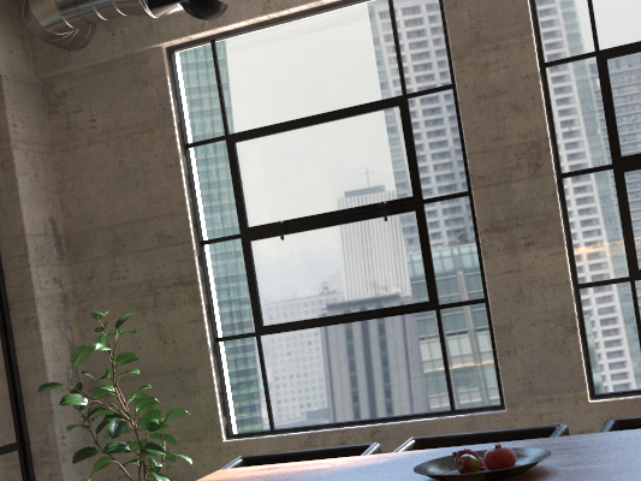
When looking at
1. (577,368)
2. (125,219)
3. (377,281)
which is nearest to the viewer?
(577,368)

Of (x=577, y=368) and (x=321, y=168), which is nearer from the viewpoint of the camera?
(x=577, y=368)

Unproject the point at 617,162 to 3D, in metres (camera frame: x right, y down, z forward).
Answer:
(1.62, -0.42, 5.99)

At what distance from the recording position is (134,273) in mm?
6864

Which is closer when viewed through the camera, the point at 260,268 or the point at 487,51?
the point at 487,51

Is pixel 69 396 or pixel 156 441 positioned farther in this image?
pixel 156 441

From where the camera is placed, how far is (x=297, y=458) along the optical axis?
478 centimetres

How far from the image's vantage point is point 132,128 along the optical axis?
6877mm

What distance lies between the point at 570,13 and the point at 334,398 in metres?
2.59

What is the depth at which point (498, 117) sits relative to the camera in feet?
20.1

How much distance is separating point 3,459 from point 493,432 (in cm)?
329

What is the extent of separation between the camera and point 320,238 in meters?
6.54

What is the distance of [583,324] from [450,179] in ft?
3.67

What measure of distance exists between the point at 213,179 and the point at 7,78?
4.76 ft

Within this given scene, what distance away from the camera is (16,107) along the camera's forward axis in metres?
6.78

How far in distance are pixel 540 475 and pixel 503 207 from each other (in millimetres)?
3035

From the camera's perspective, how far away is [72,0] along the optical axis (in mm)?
6268

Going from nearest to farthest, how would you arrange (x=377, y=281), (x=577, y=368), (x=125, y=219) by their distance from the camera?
(x=577, y=368) → (x=377, y=281) → (x=125, y=219)

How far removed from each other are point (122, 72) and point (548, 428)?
12.5ft

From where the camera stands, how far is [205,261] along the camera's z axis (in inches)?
267

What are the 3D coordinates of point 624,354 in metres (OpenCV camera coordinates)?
(1.68, 0.63, 5.97)

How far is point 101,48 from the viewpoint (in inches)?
271

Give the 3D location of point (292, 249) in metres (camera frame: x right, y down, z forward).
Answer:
(-0.17, 0.06, 6.60)
